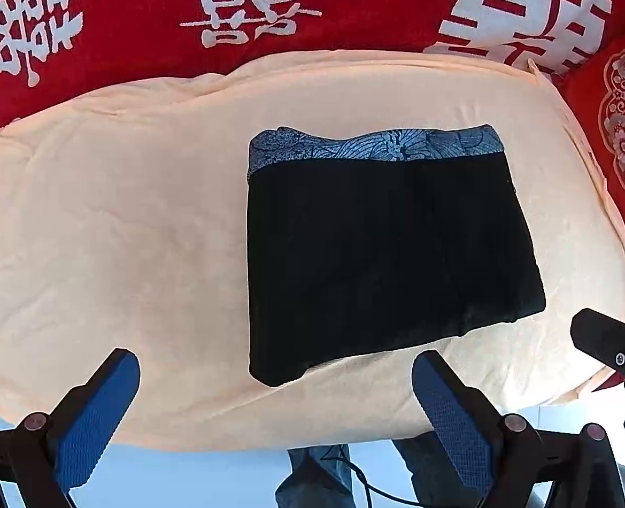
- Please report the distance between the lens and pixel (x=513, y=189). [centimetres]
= 28.3
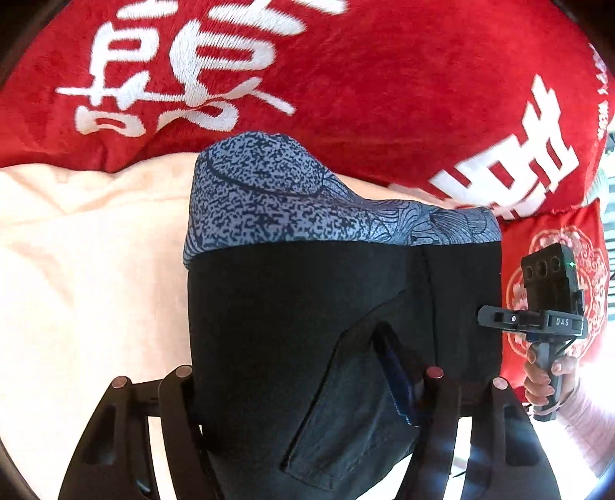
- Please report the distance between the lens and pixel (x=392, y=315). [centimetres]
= 12.3
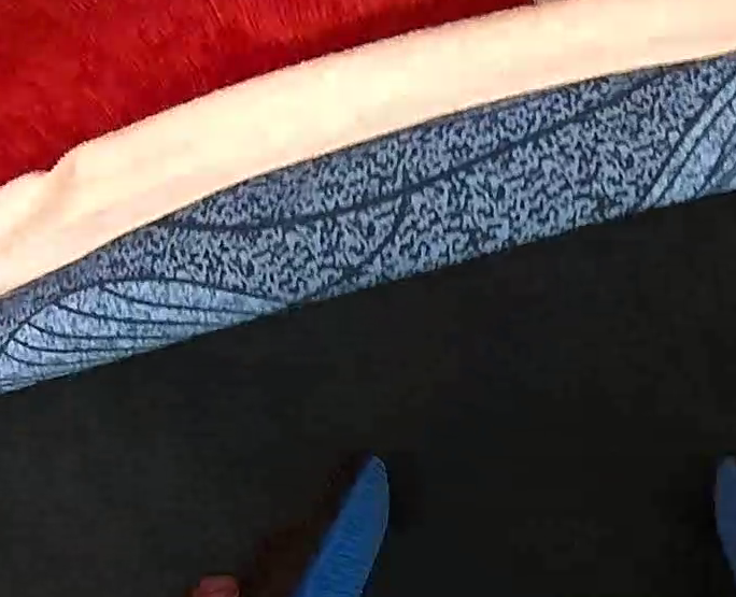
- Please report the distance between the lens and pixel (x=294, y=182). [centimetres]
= 14.9
